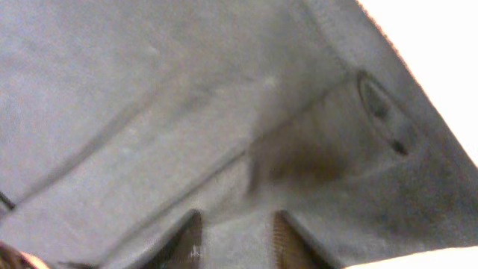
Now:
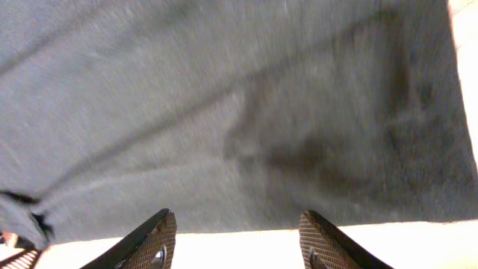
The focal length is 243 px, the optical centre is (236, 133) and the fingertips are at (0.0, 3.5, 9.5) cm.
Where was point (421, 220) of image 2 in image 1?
[448, 246]
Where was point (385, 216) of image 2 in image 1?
[413, 247]
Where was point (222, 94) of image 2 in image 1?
[238, 157]
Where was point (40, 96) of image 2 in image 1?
[92, 183]
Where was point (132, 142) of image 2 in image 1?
[171, 207]
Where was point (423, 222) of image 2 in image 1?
[451, 248]
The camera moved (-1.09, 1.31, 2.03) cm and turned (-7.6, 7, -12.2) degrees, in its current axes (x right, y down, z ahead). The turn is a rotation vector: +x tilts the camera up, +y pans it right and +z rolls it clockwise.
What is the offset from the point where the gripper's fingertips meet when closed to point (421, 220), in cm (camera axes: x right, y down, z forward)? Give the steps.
In image 1: (448, 246)
Lens distortion: small
Without the rotation = (448, 246) rotated by (7.6, -7, 12.2) degrees = (370, 235)
Parallax in x = 370 − 421 = -51 px
Pixels from centre = 370 − 236 = 134 px
Depth = (focal length × move right − pixels from centre × move ahead) ÷ parallax = (243 × (-1.09) − 134 × 2.03) ÷ (-51) = (-264.87 − 272.02) ÷ (-51) = -536.89 ÷ (-51) = 10.5 cm
Right of the camera = (x − centre x) × depth ÷ focal length = (421 − 236) × 10.5 ÷ 243 = 8.0 cm
Down from the camera = (y − centre y) × depth ÷ focal length = (220 − 133) × 10.5 ÷ 243 = 3.8 cm
From the fingertips = (right, down, depth) − fingertips = (8.0, 3.8, 10.5) − (0.0, 3.5, 9.5) = (8.0, 0.3, 1.0) cm
Between the fingers? no
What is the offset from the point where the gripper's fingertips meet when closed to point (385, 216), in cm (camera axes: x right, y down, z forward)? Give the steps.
In image 1: (413, 247)
Lens distortion: small
Without the rotation = (413, 247) rotated by (7.6, -7, 12.2) degrees = (342, 231)
Parallax in x = 342 − 385 = -43 px
Pixels from centre = 342 − 236 = 106 px
Depth = (focal length × move right − pixels from centre × move ahead) ÷ parallax = (243 × (-1.09) − 106 × 2.03) ÷ (-43) = (-264.87 − 215.18) ÷ (-43) = -480.05 ÷ (-43) = 11.2 cm
Right of the camera = (x − centre x) × depth ÷ focal length = (385 − 236) × 11.2 ÷ 243 = 6.9 cm
Down from the camera = (y − centre y) × depth ÷ focal length = (216 − 133) × 11.2 ÷ 243 = 3.8 cm
From the fingertips = (right, down, depth) − fingertips = (6.9, 3.8, 11.2) − (0.0, 3.5, 9.5) = (6.9, 0.3, 1.7) cm
Between the fingers? no
